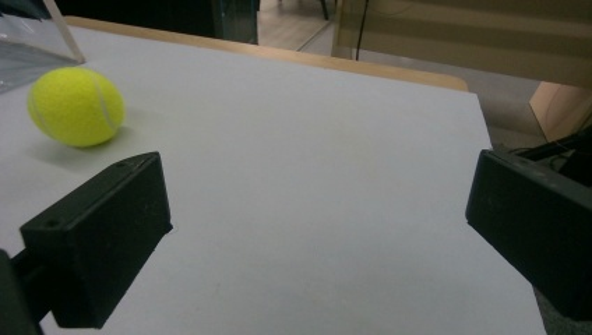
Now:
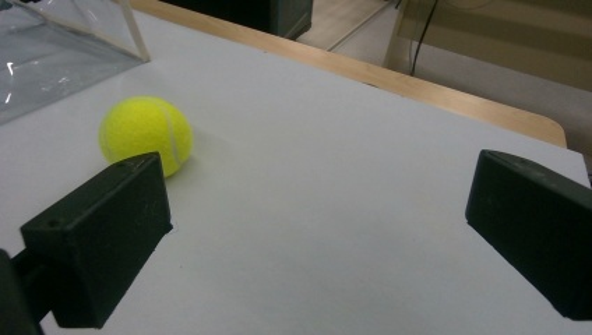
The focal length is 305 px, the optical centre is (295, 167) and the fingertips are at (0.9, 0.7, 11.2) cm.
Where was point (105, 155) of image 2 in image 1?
[35, 121]
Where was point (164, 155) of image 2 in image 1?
[95, 115]
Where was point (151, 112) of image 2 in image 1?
[78, 75]
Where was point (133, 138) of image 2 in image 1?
[62, 98]
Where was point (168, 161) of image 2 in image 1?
[99, 121]
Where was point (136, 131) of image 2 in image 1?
[63, 92]
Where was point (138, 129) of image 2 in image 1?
[66, 90]
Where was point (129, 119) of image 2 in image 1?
[56, 82]
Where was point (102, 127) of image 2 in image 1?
[29, 94]
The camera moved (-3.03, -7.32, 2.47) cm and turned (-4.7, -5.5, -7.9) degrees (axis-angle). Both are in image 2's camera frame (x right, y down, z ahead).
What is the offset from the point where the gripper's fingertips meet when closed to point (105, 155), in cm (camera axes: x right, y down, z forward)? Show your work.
Match in image 1: (35, 121)
Lens distortion: small
Corrected for the turn = (35, 121) rotated by (4.7, 5.5, 7.9) degrees = (87, 68)
Shift in y = 68 - 155 = -87 px
Pixels from centre = 68 - 167 = -99 px
Depth = (focal length * move down - pixels from centre * move ahead) / shift = (305 * (-7.32) - (-99) * 2.47) / (-87) = (-2232.6 - (-244.53)) / (-87) = -1988.07 / (-87) = 22.9 cm
Right of the camera ~ -14.5 cm
Down from the camera ~ -0.9 cm
From the fingertips = (right, down, depth) - fingertips = (-14.5, -0.9, 22.9) - (0.9, 0.7, 11.2) = (-15.4, -1.6, 11.7) cm
Is that point where the fingertips would close? no
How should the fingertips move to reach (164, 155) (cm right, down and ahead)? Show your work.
Match in image 1: (95, 115)
Lens distortion: small
Corrected for the turn = (95, 115) rotated by (4.7, 5.5, 7.9) degrees = (141, 68)
Shift in y = 68 - 155 = -87 px
Pixels from centre = 68 - 167 = -99 px
Depth = (focal length * move down - pixels from centre * move ahead) / shift = (305 * (-7.32) - (-99) * 2.47) / (-87) = (-2232.6 - (-244.53)) / (-87) = -1988.07 / (-87) = 22.9 cm
Right of the camera = (x - centre x) * depth / focal length = (164 - 295) * 22.9 / 305 = -9.8 cm
Down from the camera = (y - centre y) * depth / focal length = (155 - 167) * 22.9 / 305 = -0.9 cm
From the fingertips = (right, down, depth) - fingertips = (-9.8, -0.9, 22.9) - (0.9, 0.7, 11.2) = (-10.7, -1.6, 11.7) cm
Is that point where the fingertips would close? no
